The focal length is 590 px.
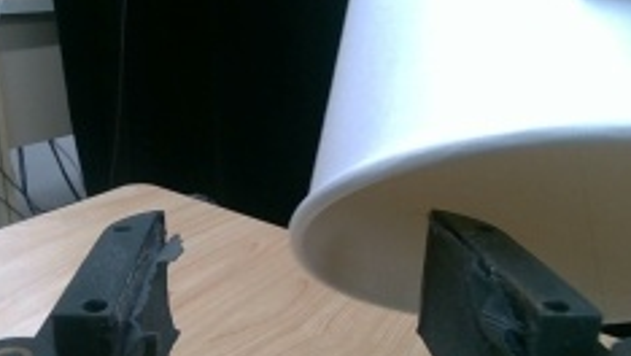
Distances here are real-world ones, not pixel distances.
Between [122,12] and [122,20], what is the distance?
17 millimetres

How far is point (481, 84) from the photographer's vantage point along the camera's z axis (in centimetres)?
8.7

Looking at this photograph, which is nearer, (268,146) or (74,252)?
(74,252)

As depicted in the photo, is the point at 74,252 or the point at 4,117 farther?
the point at 4,117

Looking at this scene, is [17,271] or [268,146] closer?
[17,271]

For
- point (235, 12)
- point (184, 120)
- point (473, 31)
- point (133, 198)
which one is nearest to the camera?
point (473, 31)

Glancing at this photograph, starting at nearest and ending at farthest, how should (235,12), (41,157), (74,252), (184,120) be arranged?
1. (74,252)
2. (235,12)
3. (184,120)
4. (41,157)

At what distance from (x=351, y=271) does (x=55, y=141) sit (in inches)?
67.61

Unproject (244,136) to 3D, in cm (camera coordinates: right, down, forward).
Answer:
(-17.0, -9.6, 136.9)

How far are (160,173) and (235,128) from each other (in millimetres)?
239

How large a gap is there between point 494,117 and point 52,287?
36.9 cm

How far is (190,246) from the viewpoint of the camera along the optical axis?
0.453m

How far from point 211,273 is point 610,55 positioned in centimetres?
36.0

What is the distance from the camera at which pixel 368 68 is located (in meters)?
0.106

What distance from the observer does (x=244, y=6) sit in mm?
1268

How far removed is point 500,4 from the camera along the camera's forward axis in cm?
9.5

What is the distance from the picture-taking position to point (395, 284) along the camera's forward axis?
14.8 centimetres

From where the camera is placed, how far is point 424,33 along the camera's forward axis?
9.9 cm

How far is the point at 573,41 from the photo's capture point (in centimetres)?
8.8

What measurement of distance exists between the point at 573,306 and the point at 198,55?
4.466 ft

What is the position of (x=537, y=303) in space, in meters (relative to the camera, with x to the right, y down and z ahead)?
(0.027, 0.016, 0.075)

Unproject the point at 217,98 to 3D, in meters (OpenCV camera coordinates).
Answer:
(-0.236, -0.186, 1.382)

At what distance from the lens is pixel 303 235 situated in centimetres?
11.7
